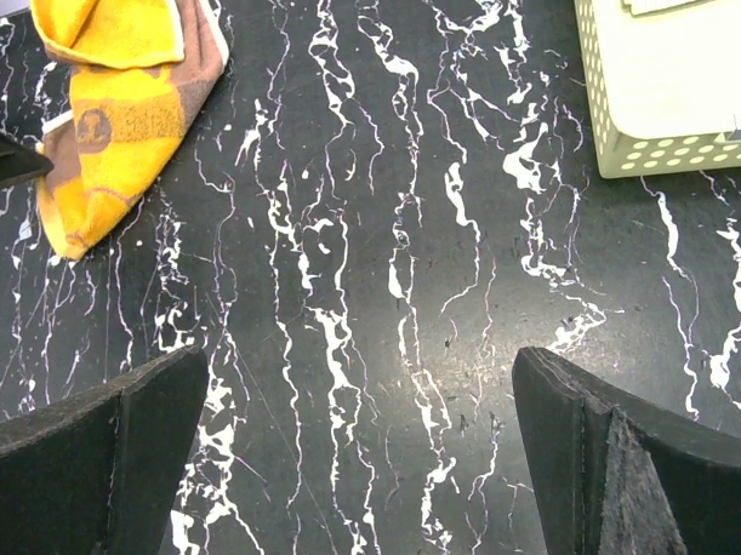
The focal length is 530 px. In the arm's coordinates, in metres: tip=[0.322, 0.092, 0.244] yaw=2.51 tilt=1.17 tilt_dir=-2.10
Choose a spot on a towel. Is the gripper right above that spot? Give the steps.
Towel: pixel (146, 51)
Where the gripper would land: (445, 410)
Gap right in the image: about -0.252 m
Gap up in the image: about 0.317 m
Image right, in the arm's axes = (cos(yaw), sin(yaw)) = (cos(2.51), sin(2.51)) = (-0.807, 0.590)
Image up, in the arm's axes = (-sin(yaw), cos(yaw)) = (-0.590, -0.807)
Move = gap right * image right + gap up * image up = -0.252 * (-0.807, 0.590) + 0.317 * (-0.590, -0.807) = (0.016, -0.404) m
New position = tip + move = (0.322, 0.092) + (0.016, -0.404) = (0.338, -0.312) m
Distance to move = sqrt(0.016^2 + (-0.404)^2) = 0.404 m
Lined up (within 0.02 m)? 0.404 >= 0.02, so no
